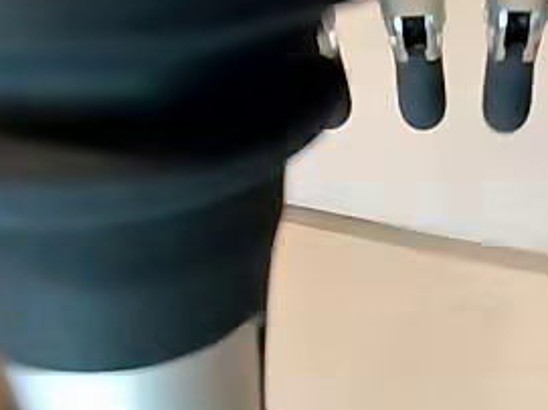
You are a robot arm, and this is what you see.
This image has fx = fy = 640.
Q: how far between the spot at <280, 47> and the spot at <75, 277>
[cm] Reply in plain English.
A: It comes to 2.6 centimeters.
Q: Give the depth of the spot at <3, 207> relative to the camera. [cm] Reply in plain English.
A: The depth is 5.1 centimeters.
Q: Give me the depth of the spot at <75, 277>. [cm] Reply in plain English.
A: Roughly 5.4 centimeters from the viewpoint.
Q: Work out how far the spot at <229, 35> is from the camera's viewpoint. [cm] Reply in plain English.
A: About 5.2 centimeters.
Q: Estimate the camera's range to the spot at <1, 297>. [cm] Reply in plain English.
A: About 5.6 centimeters.
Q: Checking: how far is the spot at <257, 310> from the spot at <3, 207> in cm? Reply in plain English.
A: I get 2.5 centimeters.
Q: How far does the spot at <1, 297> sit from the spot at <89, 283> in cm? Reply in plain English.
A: That's roughly 0.7 centimeters.
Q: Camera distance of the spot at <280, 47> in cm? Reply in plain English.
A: Looks like 5.9 centimeters.
